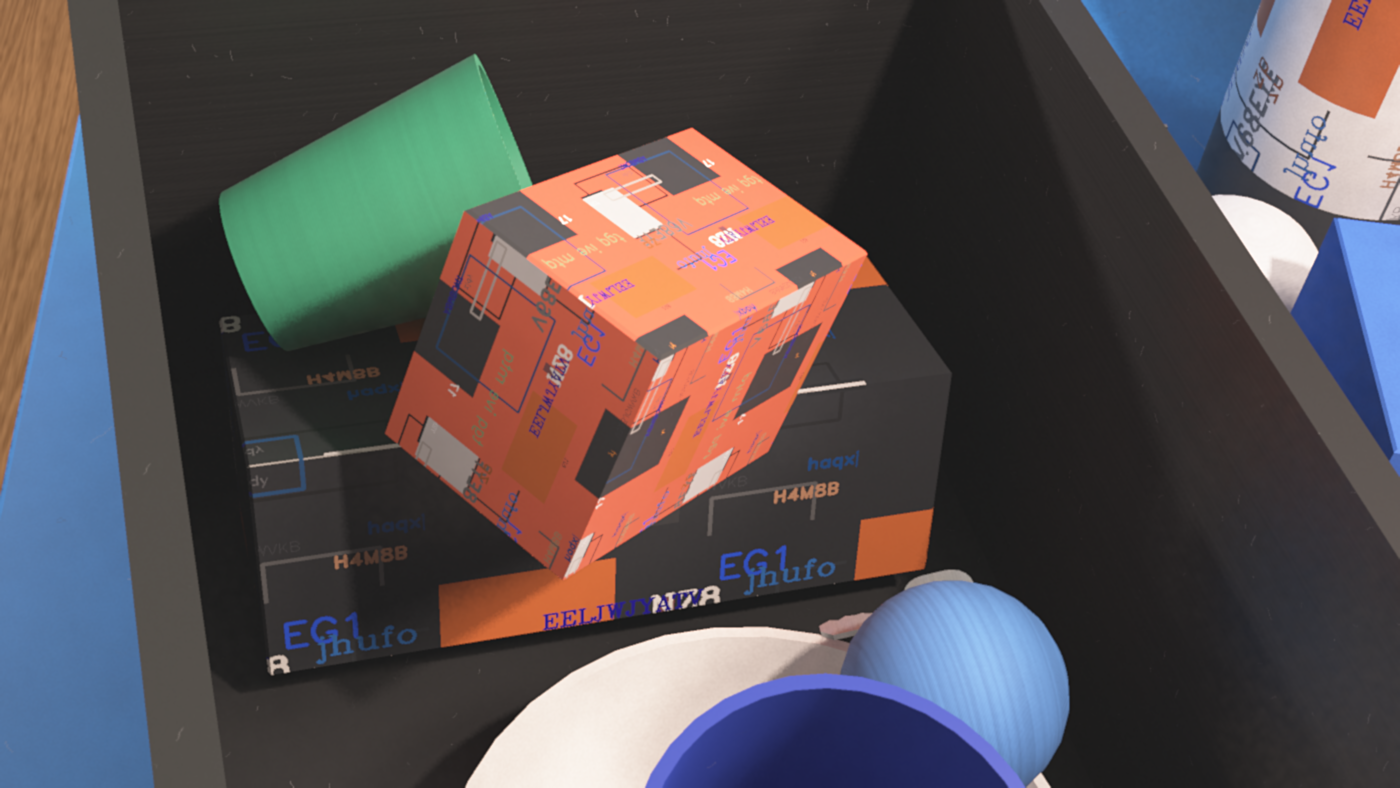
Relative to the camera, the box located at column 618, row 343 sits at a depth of 0.43 meters.
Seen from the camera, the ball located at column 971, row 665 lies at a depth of 0.46 meters.
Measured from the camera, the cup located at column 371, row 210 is 0.50 meters away.
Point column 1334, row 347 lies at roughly 0.58 meters from the camera.
